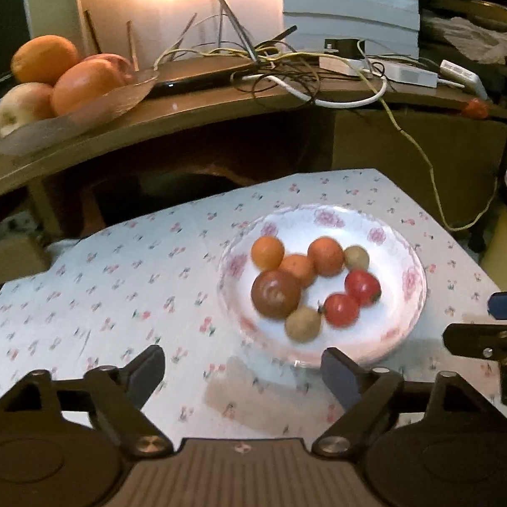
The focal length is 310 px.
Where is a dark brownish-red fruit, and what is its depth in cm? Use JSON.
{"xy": [276, 294], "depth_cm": 23.7}
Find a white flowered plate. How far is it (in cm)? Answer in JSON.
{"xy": [413, 278], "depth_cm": 24.6}
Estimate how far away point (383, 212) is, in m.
0.352
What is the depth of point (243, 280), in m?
0.285
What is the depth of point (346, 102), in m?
0.352
